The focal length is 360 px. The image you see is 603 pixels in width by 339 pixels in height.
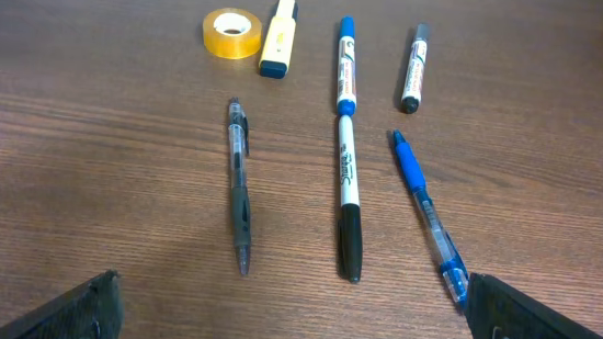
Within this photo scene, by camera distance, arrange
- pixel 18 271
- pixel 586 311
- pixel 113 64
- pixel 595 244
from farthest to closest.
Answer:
1. pixel 113 64
2. pixel 595 244
3. pixel 586 311
4. pixel 18 271

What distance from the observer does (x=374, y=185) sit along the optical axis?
261mm

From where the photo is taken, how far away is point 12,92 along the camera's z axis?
0.267 m

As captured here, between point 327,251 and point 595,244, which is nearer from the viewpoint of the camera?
point 327,251

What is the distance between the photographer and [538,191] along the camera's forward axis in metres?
0.279

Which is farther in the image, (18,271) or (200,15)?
(200,15)

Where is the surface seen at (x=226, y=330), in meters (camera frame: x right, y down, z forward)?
(-0.040, 0.086, 0.190)

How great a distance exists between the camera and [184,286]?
0.658 ft

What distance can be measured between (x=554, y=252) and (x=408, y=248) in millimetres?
106

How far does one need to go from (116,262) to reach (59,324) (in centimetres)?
14.7

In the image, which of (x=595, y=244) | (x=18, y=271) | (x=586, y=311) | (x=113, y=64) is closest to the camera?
(x=18, y=271)

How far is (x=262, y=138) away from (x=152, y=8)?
206 millimetres

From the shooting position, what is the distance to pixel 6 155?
0.234 metres

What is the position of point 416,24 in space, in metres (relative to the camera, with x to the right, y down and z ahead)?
(0.132, -0.167, 0.407)

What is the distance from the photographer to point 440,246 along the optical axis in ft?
0.764

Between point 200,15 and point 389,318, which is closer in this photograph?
point 389,318

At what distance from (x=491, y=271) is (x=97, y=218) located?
252 mm

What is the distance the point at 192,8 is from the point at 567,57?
0.427 m

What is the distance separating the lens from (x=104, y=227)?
0.214 metres

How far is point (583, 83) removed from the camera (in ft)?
1.246

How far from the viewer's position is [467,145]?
0.982 feet

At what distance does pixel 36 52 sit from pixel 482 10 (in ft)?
1.630

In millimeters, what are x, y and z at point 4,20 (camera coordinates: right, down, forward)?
(-272, -137, 316)
